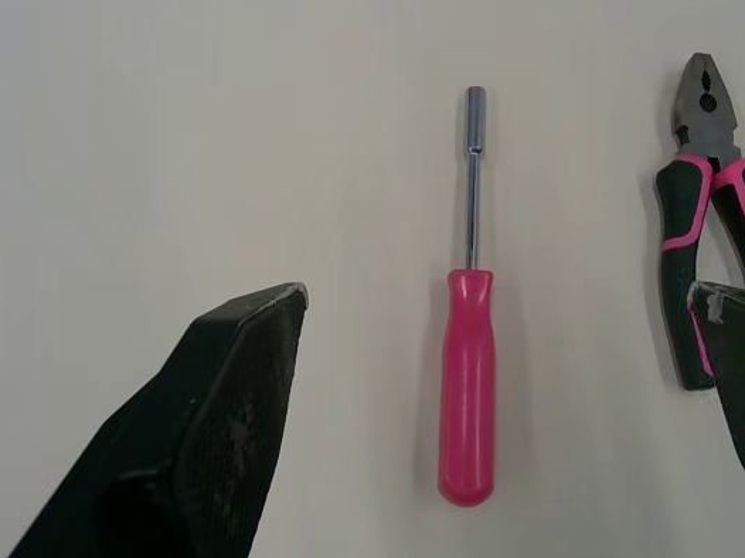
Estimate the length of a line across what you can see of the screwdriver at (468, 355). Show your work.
Physical size: about 17.8 cm
Edge pixels: (465, 506), (476, 87)
Apparent size = sqrt((476 - 465)^2 + (506 - 87)^2) = 419 px
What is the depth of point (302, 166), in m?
0.25
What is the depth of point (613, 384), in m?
0.23
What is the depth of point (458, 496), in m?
0.20
